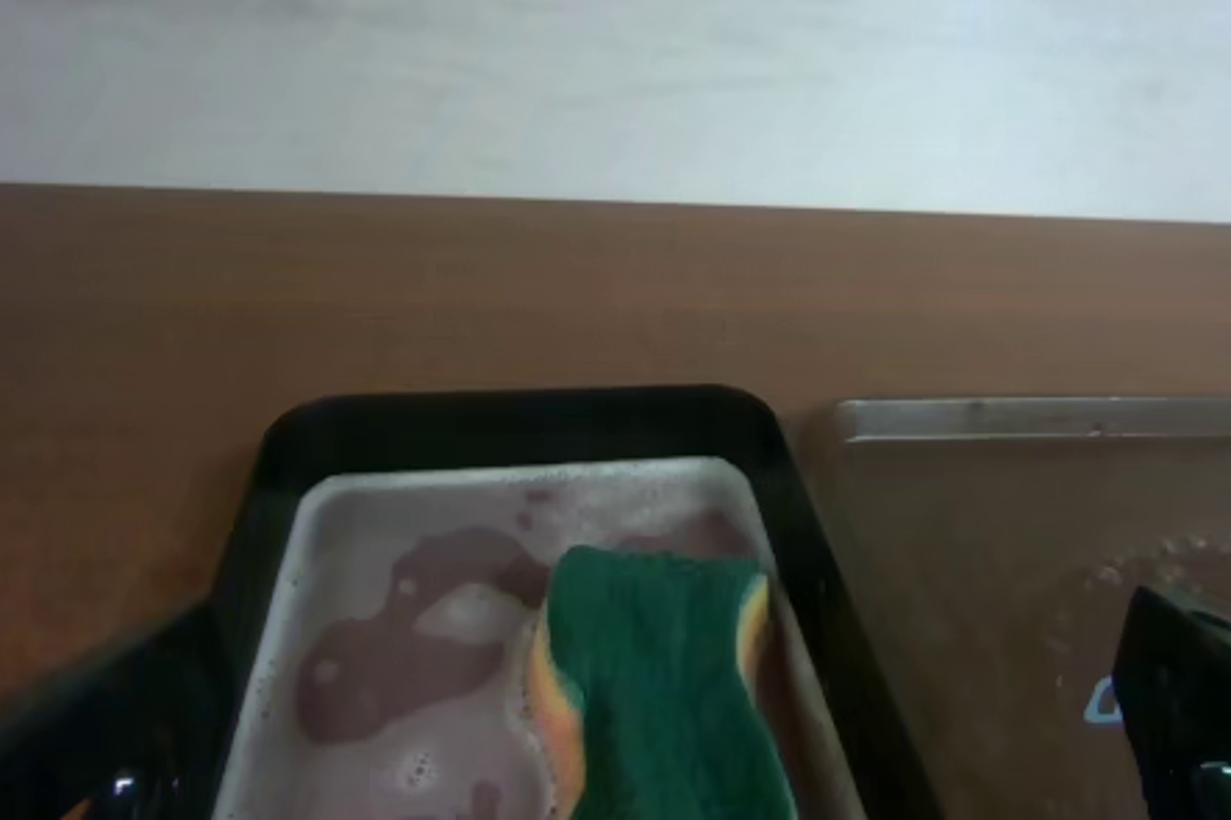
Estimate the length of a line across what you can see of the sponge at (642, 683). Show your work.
True span: about 6.4 cm
Opposite edges: (526, 683), (748, 683)
Span in pixels = 748 - 526 = 222 px
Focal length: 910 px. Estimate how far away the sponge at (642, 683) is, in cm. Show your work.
Distance from the camera = focal length * true span / span in pixels = 910 * 6.4 / 222 = 26.2 cm
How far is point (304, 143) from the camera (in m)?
0.588
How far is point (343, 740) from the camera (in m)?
0.257
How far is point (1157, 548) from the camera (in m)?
0.359
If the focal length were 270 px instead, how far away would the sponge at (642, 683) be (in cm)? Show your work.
Distance from the camera = focal length * true span / span in pixels = 270 * 6.4 / 222 = 7.8 cm
